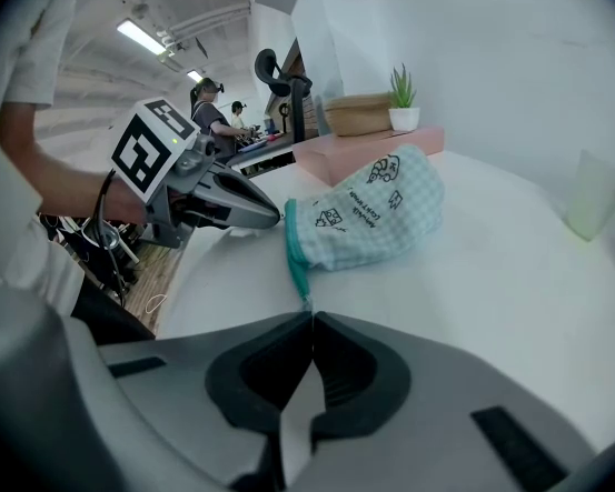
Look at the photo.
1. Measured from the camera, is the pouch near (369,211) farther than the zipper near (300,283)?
yes
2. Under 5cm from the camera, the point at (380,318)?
no
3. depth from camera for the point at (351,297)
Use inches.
5.0in
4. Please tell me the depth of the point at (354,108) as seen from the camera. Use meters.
0.276m
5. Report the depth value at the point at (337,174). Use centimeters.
26.8cm
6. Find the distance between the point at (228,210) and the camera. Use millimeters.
166mm
